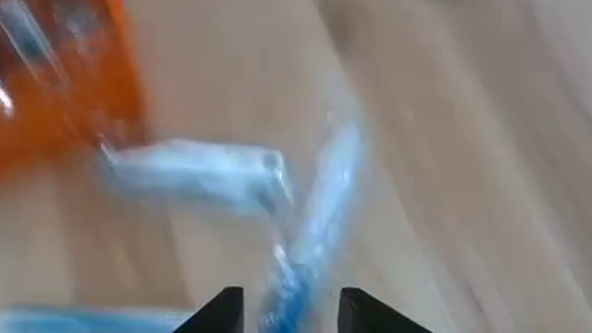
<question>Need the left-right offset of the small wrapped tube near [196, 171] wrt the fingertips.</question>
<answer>3.1 centimeters left</answer>
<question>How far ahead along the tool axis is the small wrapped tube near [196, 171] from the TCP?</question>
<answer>approximately 9.9 centimeters</answer>
